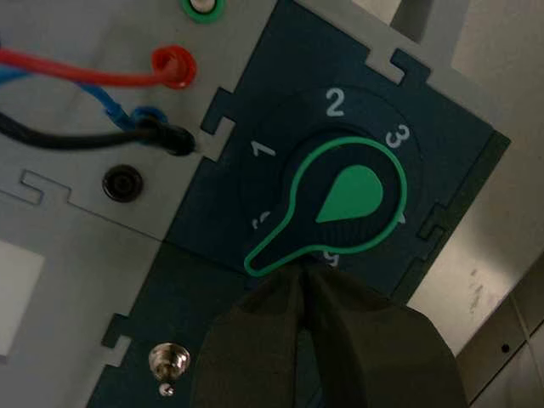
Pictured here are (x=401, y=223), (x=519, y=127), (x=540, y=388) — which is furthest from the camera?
(x=540, y=388)

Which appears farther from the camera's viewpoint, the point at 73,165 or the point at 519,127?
the point at 519,127

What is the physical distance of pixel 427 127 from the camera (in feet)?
0.462

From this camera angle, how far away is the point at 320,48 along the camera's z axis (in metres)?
0.128

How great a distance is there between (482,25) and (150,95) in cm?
20.2

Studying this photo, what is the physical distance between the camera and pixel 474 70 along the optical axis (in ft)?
0.734

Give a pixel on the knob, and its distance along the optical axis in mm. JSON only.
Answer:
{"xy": [349, 205], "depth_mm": 124}

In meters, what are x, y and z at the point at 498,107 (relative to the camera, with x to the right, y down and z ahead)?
(0.089, -0.038, 0.143)

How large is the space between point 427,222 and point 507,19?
15.5 centimetres

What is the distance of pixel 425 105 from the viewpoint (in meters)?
0.138

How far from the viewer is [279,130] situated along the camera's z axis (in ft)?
0.443

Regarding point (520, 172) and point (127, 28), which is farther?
point (520, 172)

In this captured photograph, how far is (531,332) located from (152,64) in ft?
1.480

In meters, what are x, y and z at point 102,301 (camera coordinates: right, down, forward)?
(-0.067, 0.039, 0.146)

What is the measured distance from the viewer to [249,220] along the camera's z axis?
143mm

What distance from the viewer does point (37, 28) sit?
0.117 meters

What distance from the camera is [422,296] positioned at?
266 mm

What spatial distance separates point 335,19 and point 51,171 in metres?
0.112
